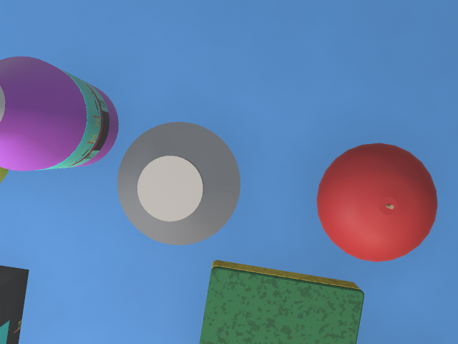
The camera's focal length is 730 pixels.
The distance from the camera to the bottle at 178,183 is 332mm.
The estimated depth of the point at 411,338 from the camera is 523mm.
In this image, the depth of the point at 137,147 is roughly 380mm.
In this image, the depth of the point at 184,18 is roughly 518mm.
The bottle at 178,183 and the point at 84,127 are 93mm apart.
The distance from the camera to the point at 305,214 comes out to 521mm.
